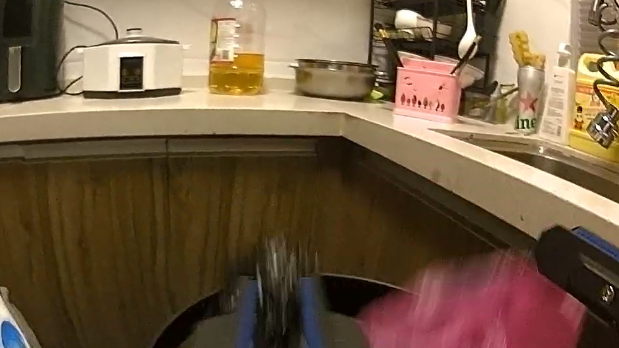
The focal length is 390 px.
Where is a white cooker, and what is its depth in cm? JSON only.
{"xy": [134, 63], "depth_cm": 81.9}
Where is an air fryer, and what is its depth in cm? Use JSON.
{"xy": [23, 44], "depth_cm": 78.1}
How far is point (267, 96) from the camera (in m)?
0.952
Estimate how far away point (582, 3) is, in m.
0.664
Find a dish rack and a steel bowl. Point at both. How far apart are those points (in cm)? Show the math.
Dish rack: at (436, 13), depth ≈ 90.1 cm
Steel bowl: at (336, 76), depth ≈ 104.2 cm
Gap across the image ≈ 31.1 cm
Depth gap = 104.2 - 90.1 = 14.1 cm
Distance = sqrt(gap across the image^2 + depth gap^2) = sqrt(31.1^2 + 14.1^2) = 34.1 cm
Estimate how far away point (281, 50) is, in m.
1.218
